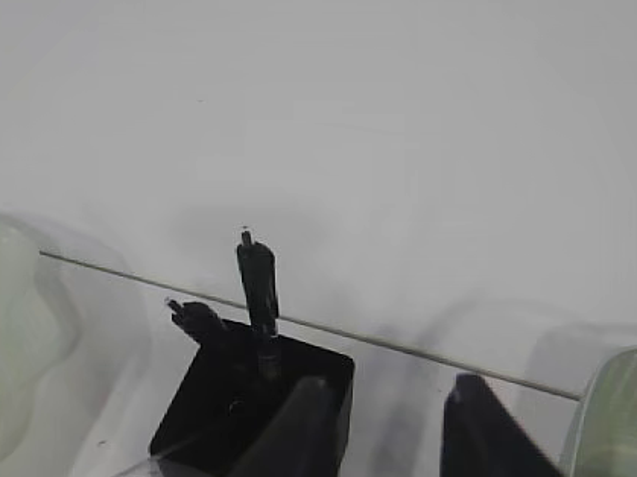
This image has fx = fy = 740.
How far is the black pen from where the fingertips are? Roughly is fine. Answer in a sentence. The straight-line distance between the gripper tips and the black pen is 217 millimeters.
